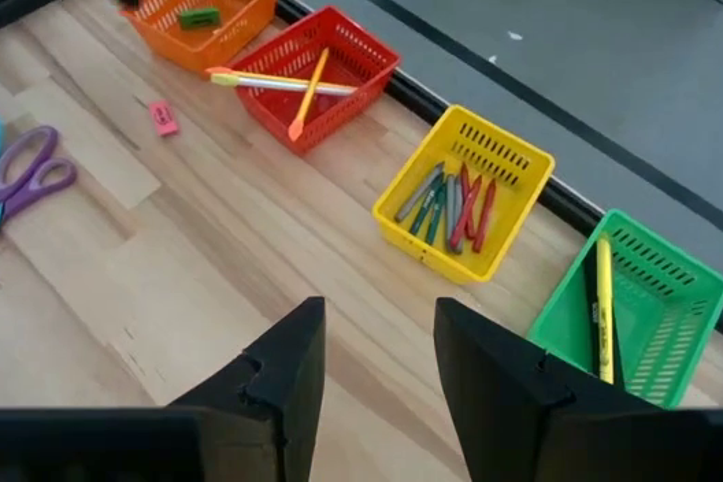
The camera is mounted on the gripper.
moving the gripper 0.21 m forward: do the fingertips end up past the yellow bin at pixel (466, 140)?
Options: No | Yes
No
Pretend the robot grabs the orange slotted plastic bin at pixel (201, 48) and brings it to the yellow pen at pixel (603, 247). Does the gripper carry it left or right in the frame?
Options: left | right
right
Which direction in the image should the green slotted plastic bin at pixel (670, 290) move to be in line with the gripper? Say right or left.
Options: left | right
left
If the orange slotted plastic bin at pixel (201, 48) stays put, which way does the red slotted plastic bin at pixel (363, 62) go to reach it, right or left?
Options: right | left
left
